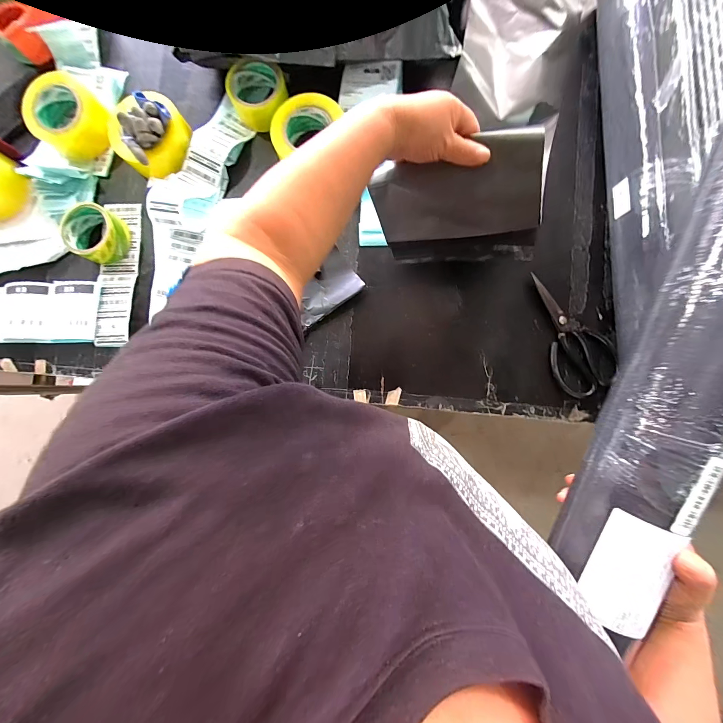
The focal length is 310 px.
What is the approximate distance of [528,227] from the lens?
0.373 meters

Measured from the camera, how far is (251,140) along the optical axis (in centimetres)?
55.6

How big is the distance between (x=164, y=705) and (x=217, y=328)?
14.4cm

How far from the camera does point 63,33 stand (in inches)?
21.52

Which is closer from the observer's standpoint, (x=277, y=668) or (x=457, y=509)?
(x=277, y=668)

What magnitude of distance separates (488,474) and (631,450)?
1.071 m

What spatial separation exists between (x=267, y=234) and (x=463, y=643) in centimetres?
29.7

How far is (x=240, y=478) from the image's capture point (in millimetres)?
118

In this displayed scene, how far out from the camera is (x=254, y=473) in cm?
12.3

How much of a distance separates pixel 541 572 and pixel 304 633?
0.210 metres

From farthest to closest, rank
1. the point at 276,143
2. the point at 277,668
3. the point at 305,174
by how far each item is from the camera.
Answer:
the point at 276,143 > the point at 305,174 > the point at 277,668

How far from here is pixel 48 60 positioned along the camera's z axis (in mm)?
598

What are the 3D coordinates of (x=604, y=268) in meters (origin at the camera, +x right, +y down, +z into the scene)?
(0.402, -0.154, 0.505)

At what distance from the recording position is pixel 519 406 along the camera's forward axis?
0.495 meters

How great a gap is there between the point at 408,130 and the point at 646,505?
0.408 meters

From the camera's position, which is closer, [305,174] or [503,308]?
[305,174]

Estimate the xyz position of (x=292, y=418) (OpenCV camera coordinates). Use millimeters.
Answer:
(-35, 29, 154)

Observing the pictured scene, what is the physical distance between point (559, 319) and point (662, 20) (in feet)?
1.400

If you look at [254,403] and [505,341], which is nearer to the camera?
[254,403]

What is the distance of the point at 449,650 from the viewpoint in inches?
5.27

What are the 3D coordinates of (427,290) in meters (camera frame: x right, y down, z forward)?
(0.110, -0.118, 0.511)

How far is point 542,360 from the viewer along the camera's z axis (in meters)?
0.500

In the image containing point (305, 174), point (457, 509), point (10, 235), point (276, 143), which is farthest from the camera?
point (10, 235)
